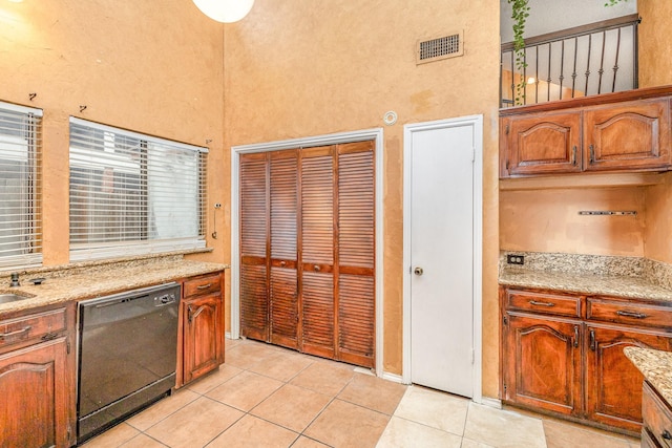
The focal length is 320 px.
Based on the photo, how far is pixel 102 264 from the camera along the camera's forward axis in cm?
257

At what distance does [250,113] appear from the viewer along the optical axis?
346 cm

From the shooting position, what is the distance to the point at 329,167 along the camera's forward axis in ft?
9.91

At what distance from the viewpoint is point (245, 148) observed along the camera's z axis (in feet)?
11.4

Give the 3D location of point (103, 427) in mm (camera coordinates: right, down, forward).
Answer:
(-1516, 1327, 2057)

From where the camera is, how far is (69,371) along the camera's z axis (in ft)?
6.02

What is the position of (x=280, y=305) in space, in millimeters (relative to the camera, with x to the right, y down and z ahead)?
(-583, 866, 3338)

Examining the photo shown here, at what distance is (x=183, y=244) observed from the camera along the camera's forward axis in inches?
129

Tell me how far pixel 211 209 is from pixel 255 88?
1.42 m

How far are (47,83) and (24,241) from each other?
45.0 inches

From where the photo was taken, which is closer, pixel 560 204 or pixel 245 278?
pixel 560 204

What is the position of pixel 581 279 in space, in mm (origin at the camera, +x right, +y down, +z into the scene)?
(1843, 418, 2373)

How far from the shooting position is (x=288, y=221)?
128 inches

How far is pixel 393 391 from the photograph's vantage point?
2564mm

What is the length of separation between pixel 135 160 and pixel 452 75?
2817 millimetres

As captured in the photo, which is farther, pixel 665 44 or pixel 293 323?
pixel 293 323

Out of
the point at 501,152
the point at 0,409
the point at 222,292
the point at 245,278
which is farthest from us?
the point at 245,278

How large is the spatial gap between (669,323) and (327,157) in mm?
2686

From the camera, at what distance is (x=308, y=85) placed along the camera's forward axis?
311 cm

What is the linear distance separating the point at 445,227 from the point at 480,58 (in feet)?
4.28

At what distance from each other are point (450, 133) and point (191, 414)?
284 centimetres

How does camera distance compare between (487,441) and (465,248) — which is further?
(465,248)

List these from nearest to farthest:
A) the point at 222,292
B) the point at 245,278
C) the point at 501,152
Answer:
the point at 501,152 → the point at 222,292 → the point at 245,278
